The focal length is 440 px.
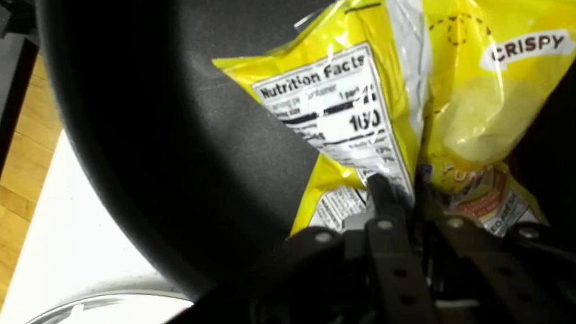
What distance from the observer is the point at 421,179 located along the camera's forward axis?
15.4cm

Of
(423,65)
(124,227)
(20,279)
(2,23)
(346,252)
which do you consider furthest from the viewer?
(20,279)

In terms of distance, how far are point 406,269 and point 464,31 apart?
3.23 inches

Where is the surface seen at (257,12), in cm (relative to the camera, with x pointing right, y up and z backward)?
(-1.4, 7.3, -21.5)

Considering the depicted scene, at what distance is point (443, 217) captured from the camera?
0.413 ft

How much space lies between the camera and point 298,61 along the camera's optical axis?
14.9cm

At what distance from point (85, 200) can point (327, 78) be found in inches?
7.04

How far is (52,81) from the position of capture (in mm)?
179

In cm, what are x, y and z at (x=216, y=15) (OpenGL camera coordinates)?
(-3.5, 7.3, -21.9)

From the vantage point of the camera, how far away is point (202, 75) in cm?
22.6

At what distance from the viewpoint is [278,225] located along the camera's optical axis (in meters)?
0.227

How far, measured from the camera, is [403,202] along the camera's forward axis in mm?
147

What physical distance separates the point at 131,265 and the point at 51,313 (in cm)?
5.8

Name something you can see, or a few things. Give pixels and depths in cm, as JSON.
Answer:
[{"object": "yellow chip bag", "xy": [394, 98], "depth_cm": 14.1}]

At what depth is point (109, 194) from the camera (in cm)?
18.4

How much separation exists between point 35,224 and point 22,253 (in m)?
0.022

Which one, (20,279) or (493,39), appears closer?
(493,39)
